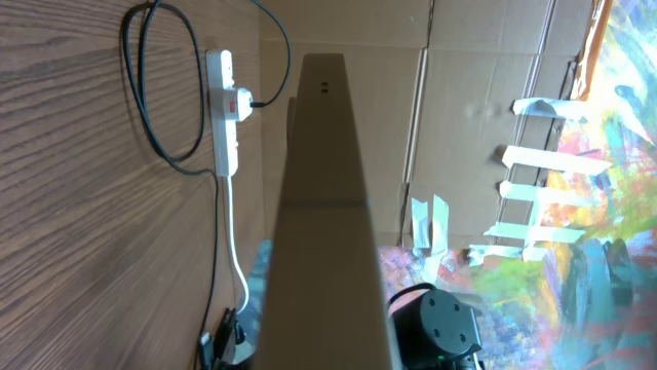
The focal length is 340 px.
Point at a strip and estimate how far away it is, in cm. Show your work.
Position in the image: (518, 155)
Edge pixels: (502, 156), (609, 165)
Span in pixels = sqrt((609 - 502)^2 + (165 - 156)^2) = 107 px
Actual span: about 34.0 cm
Distance from the camera = focal length * actual span / span in pixels = 340 * 34.0 / 107 = 108.0 cm
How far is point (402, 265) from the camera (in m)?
1.148
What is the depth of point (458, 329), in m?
0.295
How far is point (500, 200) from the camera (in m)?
1.055
